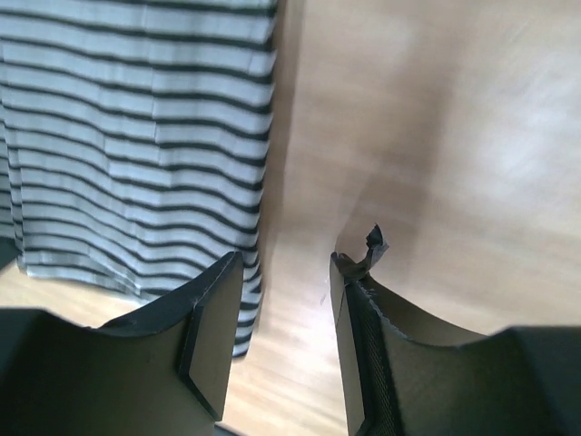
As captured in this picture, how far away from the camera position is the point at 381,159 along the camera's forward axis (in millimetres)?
126

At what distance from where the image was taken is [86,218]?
195 millimetres

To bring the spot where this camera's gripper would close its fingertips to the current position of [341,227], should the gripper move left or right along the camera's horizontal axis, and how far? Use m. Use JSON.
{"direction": "right", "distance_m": 0.023}

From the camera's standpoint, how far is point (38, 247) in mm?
213

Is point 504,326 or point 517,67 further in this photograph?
point 504,326

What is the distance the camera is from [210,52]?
12.8 centimetres

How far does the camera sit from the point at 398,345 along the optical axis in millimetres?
58

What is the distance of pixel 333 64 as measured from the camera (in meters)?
0.117

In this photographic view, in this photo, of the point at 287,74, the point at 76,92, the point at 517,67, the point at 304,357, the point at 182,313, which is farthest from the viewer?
the point at 304,357

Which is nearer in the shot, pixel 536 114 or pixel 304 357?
pixel 536 114

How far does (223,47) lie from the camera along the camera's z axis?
12.5 cm

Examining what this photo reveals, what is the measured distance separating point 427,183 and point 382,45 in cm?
4.8

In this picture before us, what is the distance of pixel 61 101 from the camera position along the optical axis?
163 mm

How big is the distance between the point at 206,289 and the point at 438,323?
0.194ft

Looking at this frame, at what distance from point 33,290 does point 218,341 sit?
22.7 centimetres

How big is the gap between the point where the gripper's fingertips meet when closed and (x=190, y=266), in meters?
0.059

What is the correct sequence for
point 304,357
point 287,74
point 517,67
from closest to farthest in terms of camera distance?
point 517,67
point 287,74
point 304,357

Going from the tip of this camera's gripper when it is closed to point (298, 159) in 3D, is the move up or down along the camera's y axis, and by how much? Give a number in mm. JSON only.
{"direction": "up", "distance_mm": 40}

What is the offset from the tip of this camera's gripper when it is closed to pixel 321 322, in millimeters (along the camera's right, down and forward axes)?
(17, 33, 23)

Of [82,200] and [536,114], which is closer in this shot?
[536,114]

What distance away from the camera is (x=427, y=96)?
4.40 inches

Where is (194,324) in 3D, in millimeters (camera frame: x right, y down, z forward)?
(-21, 24, 78)

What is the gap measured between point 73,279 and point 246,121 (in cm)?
16.7

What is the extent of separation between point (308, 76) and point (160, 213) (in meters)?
0.097

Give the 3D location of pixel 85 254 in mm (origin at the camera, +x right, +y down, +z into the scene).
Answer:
(-122, 22, 209)

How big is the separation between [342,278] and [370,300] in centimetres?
2.6

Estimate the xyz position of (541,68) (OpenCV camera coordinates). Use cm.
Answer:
(7.0, -4.2, 9.9)
